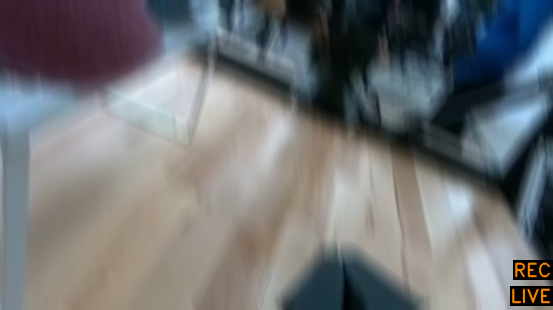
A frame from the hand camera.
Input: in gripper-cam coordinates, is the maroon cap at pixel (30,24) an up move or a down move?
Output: up
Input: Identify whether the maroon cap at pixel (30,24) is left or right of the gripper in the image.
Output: left
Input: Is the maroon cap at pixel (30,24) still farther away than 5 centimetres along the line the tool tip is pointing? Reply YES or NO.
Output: YES
